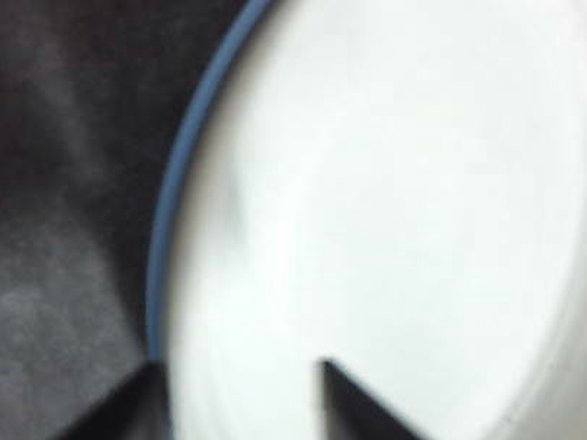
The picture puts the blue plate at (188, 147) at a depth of 0.145 m.
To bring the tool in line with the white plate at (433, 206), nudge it right.
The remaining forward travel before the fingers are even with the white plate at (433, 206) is 0.068 m.
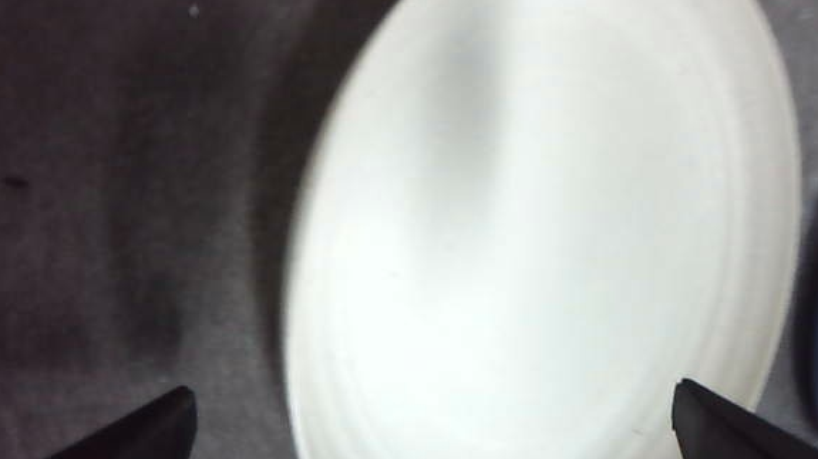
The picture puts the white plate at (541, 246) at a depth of 0.196 m.
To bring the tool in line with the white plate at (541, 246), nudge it right.
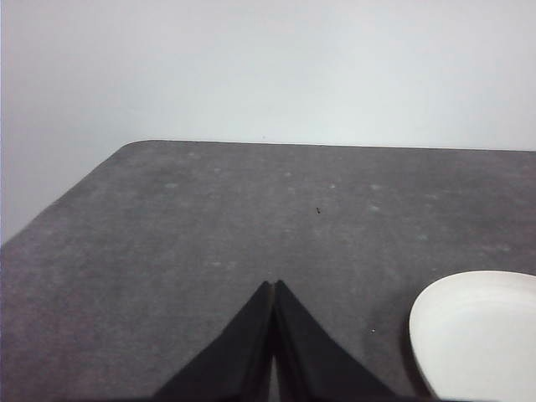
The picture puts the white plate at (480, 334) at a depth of 0.305 m.
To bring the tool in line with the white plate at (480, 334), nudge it right.
